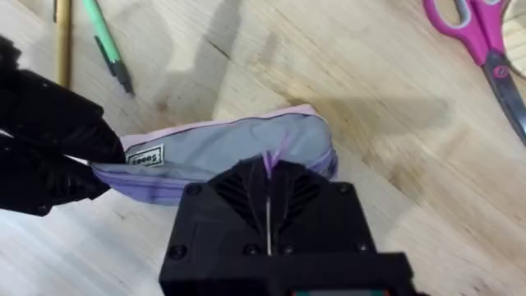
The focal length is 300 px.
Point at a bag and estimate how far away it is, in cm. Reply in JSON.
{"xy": [177, 155], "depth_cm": 26.1}
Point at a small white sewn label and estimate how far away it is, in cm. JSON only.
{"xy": [149, 157], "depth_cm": 26.5}
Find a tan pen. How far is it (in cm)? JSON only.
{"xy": [62, 66], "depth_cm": 31.5}
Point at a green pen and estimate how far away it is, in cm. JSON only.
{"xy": [107, 45], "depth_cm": 30.6}
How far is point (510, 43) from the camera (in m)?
0.281
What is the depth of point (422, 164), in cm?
30.5
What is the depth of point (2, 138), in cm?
18.5
